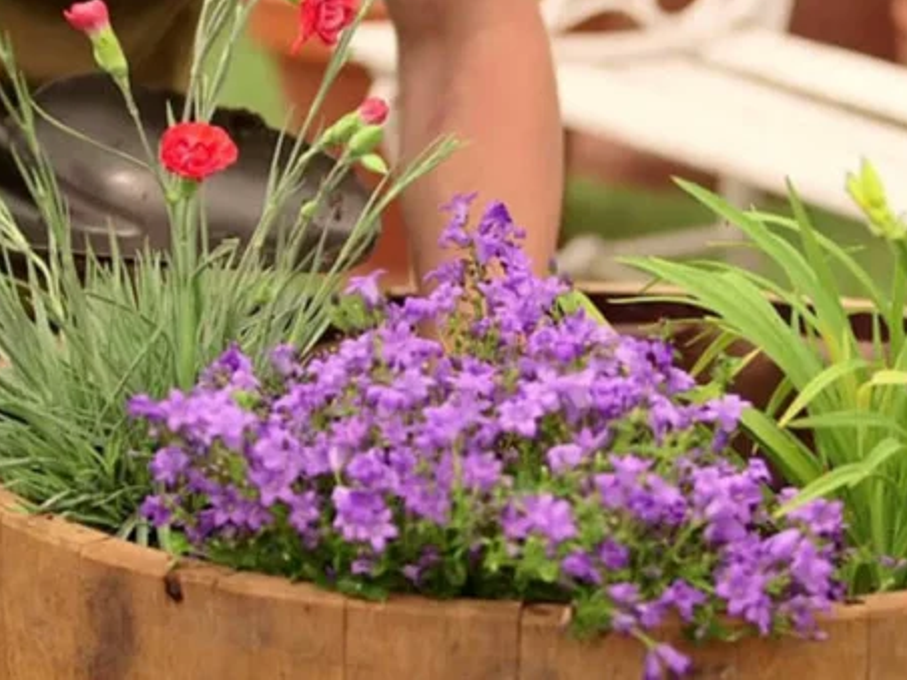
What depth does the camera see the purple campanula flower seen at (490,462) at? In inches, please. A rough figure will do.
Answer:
The purple campanula flower seen at (490,462) sits about 58 in away.
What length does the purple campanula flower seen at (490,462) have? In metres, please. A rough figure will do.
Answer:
Probably 0.28 m.
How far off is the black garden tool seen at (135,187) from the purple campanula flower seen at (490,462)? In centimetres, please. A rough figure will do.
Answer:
38 cm
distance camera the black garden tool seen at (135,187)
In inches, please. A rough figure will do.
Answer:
Close to 70 in.
